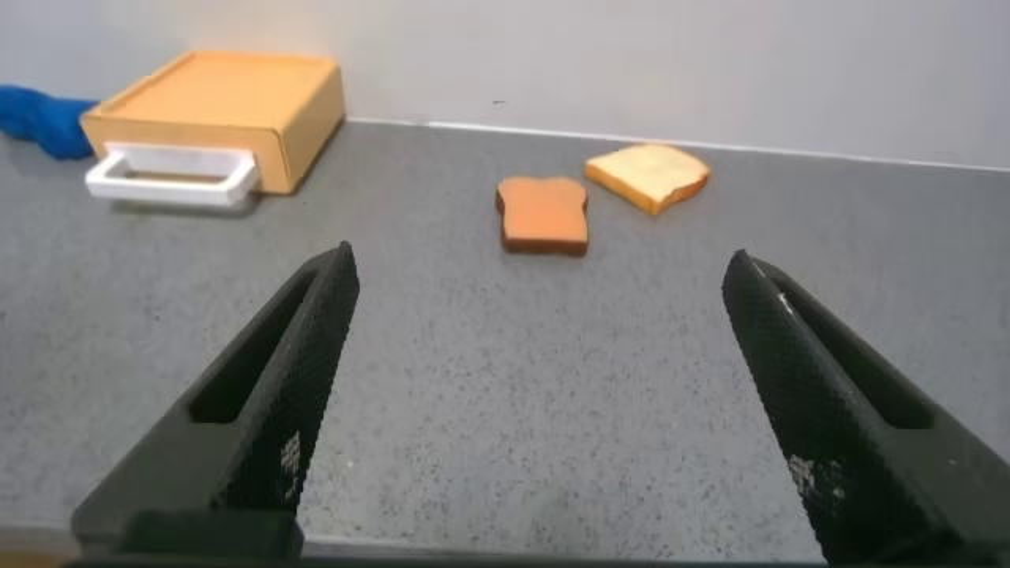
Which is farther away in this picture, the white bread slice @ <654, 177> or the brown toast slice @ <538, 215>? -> the white bread slice
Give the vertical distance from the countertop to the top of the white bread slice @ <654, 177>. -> 20 mm
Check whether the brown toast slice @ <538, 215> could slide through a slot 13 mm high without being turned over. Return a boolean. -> false
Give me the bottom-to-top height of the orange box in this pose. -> 80 mm
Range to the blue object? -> 589 mm
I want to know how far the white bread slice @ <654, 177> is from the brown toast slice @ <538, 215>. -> 169 mm
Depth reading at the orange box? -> 541 mm
